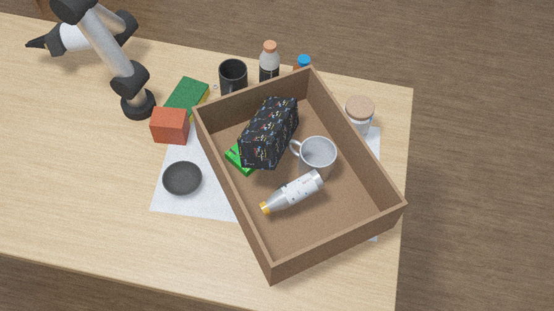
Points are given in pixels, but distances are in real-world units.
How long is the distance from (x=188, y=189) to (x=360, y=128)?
415 millimetres

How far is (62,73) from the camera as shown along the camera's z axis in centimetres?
124.2

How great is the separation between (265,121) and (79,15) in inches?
16.51

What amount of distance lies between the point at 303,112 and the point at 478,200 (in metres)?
1.07

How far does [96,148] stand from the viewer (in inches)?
44.41

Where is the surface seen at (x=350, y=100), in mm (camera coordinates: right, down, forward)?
(168, -126, 1095)

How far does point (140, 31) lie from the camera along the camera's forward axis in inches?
91.81

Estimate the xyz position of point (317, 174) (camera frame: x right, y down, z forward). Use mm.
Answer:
(84, 40, 998)

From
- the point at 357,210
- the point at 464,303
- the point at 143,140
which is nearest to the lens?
the point at 357,210

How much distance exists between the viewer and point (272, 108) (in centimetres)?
106.9

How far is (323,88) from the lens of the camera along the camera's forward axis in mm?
1095

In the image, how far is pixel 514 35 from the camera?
240.2 cm

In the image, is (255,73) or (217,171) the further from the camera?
(255,73)

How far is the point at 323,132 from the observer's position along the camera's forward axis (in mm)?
1169

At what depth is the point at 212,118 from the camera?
3.622 ft

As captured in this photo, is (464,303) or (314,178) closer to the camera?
(314,178)

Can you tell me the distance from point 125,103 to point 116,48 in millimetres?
168

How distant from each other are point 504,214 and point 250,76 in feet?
4.03

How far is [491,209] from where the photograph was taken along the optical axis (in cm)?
189.4

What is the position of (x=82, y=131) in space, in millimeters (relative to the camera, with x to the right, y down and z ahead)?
(-466, -57, 1151)

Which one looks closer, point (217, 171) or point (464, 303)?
point (217, 171)

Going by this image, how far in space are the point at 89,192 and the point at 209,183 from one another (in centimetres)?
26.5

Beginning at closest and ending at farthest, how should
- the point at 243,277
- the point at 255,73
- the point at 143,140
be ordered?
the point at 243,277 → the point at 143,140 → the point at 255,73
